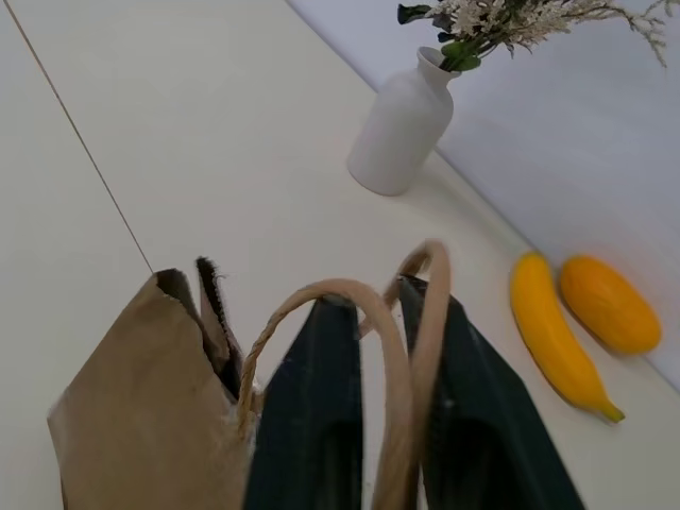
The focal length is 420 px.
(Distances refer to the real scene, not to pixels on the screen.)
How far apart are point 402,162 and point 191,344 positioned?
13.54 inches

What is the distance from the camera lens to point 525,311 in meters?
0.400

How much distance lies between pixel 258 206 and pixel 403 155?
0.505ft

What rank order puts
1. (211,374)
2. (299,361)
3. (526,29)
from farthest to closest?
(526,29) → (211,374) → (299,361)

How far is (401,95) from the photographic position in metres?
0.386

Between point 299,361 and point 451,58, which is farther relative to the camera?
point 451,58

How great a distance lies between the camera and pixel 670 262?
0.408 m

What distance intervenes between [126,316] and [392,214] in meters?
0.341

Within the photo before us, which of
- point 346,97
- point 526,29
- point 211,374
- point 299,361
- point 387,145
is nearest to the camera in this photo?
point 299,361

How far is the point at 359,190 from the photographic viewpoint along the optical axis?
1.472 ft

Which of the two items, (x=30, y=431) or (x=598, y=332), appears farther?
(x=598, y=332)

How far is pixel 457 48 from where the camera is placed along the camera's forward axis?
338 millimetres

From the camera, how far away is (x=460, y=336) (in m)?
0.068

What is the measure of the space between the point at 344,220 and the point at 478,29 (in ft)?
0.639

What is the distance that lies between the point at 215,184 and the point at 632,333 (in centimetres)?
43.0

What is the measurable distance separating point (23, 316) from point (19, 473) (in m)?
0.091

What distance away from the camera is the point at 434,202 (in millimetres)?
490

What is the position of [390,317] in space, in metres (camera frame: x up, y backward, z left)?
(-0.011, -0.071, -0.009)

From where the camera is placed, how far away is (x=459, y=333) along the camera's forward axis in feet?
0.227

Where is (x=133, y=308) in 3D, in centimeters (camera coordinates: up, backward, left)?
(-1.7, -13.5, 6.6)

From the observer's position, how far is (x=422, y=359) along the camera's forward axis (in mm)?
65

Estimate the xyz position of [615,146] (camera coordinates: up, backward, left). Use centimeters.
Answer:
(11.1, -41.6, -28.2)

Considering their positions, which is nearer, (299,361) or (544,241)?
(299,361)
